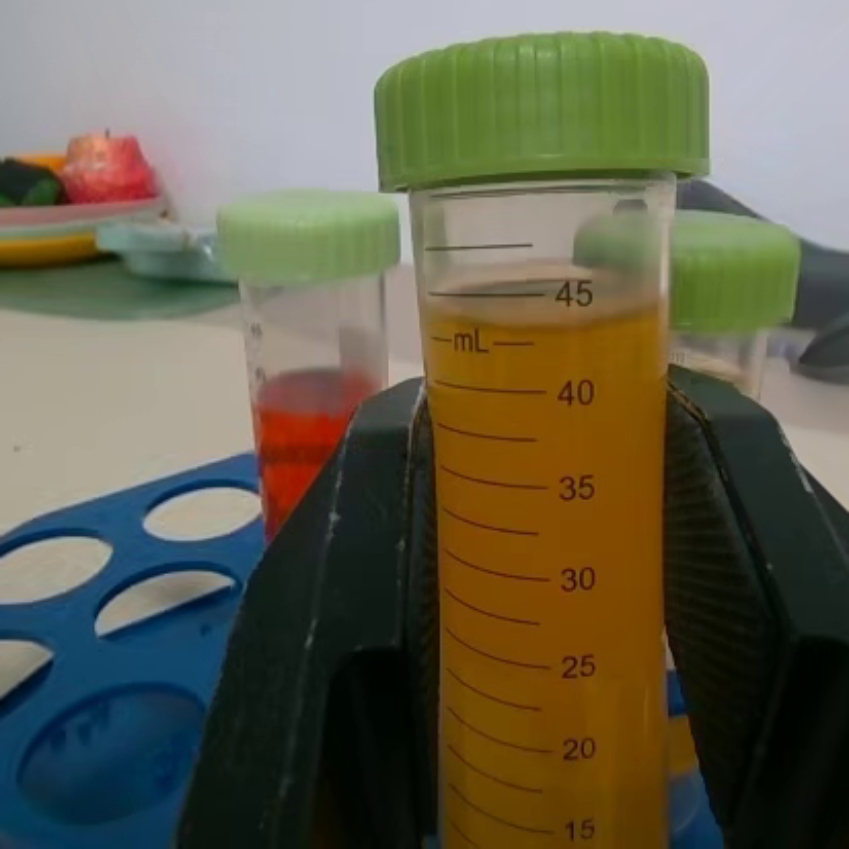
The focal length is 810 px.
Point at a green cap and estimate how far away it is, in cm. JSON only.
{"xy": [531, 103], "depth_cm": 6.9}
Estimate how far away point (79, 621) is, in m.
0.151
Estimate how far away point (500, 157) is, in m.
0.071
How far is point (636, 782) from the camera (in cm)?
8.6
